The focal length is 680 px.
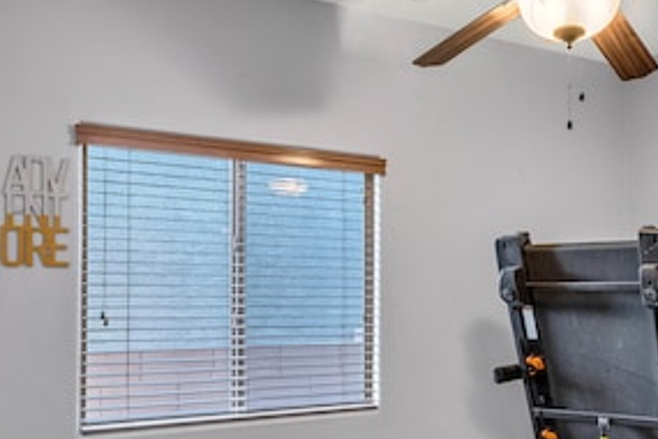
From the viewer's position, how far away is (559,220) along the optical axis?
3520mm

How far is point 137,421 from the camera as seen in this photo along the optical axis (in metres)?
2.82

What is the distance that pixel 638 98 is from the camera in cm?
360

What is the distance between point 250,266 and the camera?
3043 millimetres

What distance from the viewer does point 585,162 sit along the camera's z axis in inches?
142

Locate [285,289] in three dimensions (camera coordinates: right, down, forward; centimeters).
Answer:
(-17, 32, 309)

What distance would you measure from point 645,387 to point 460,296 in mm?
1062

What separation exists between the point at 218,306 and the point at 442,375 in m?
1.08

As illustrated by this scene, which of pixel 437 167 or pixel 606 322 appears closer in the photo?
pixel 606 322

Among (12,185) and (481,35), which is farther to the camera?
(12,185)

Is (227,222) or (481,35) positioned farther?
(227,222)

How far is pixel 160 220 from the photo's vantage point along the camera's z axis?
2953mm

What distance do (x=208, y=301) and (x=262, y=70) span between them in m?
1.00

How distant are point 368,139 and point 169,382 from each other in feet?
4.43

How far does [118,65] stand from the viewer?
2929 millimetres

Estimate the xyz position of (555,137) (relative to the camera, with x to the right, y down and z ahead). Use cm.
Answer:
(122, -44, 356)

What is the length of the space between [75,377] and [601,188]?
8.85ft

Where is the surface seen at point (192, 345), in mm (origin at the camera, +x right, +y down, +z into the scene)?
(-534, 527, 2934)

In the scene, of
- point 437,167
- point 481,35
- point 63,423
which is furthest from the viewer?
point 437,167

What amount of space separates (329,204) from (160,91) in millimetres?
808

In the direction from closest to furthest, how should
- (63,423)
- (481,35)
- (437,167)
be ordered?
(481,35) < (63,423) < (437,167)

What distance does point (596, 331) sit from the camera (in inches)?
99.1

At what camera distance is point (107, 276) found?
2.87 meters
